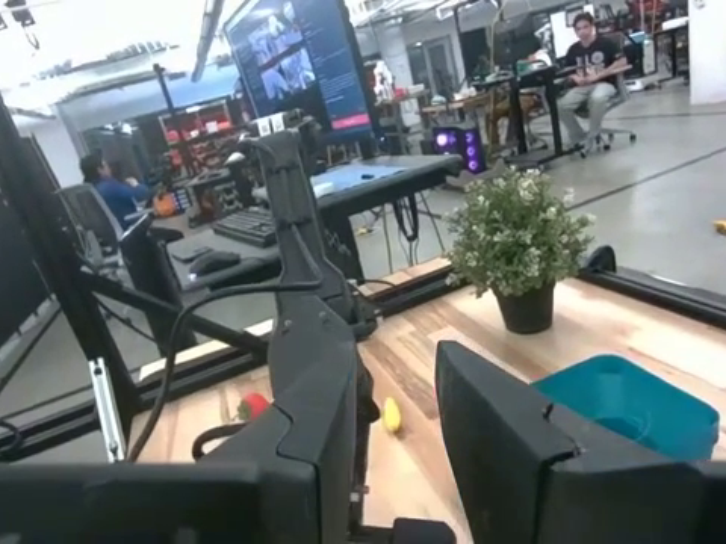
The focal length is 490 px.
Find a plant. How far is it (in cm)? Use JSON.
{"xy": [524, 241], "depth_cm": 58.9}
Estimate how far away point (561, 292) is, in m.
0.775
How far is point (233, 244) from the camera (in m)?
1.350
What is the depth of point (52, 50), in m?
4.274
